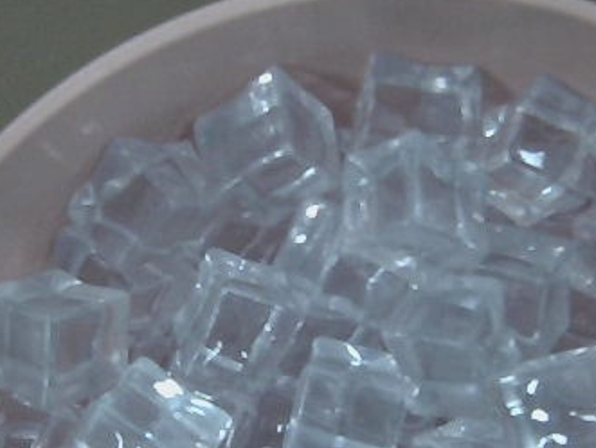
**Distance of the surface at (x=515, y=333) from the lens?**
17.6 cm.

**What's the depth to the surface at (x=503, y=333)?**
17.2 cm.

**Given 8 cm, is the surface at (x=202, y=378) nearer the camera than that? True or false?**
False.

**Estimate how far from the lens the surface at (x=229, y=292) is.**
18.1 cm.

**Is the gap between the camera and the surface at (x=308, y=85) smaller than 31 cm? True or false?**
True.

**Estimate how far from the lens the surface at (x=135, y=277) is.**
17.7 cm.

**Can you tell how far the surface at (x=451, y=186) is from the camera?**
16.8 cm.

